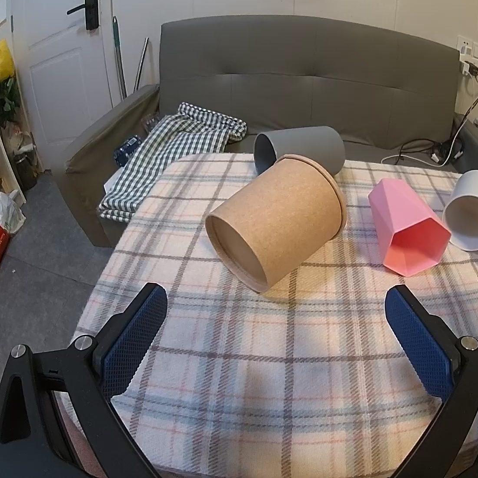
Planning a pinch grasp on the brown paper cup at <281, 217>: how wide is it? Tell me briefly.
About 7.1 cm across.
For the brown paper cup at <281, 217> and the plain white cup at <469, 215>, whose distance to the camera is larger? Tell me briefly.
I think the plain white cup.
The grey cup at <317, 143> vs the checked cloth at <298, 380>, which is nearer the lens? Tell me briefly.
Pretty sure it's the checked cloth.
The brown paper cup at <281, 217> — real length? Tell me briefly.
It comes to about 11.8 cm.
